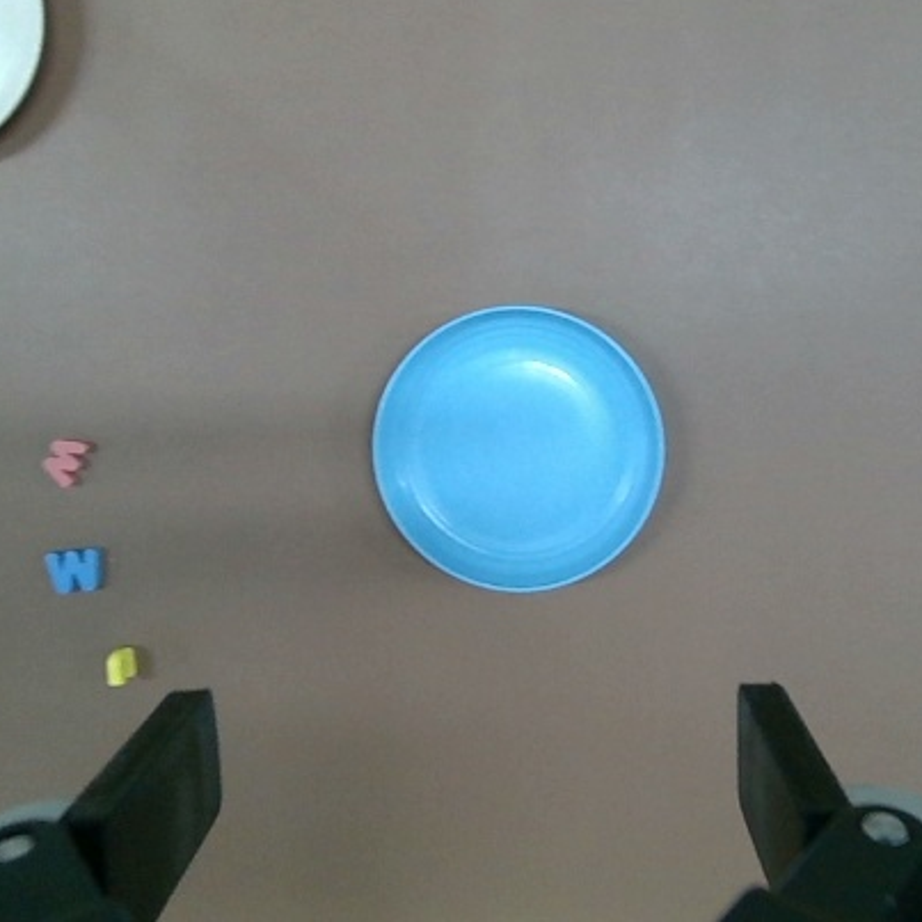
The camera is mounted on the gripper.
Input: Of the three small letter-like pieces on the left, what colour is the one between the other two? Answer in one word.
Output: Blue
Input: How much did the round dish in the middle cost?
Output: I can't tell its price from the photo.
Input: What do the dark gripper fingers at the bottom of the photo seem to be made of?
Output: They seem to be made of black plastic or rubber.
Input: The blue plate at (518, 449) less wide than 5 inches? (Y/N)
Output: N
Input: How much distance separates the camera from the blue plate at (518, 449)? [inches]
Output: About 24.5 inches
